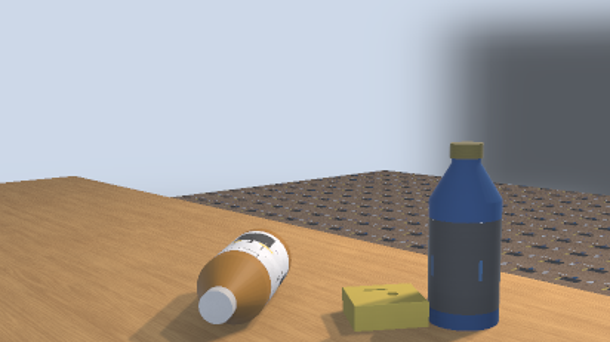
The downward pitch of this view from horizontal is 7°.
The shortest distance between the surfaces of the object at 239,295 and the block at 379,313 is 6.4 centimetres.
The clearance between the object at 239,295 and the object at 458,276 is 14.6 centimetres.
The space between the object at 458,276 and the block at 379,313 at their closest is 0.4 centimetres.
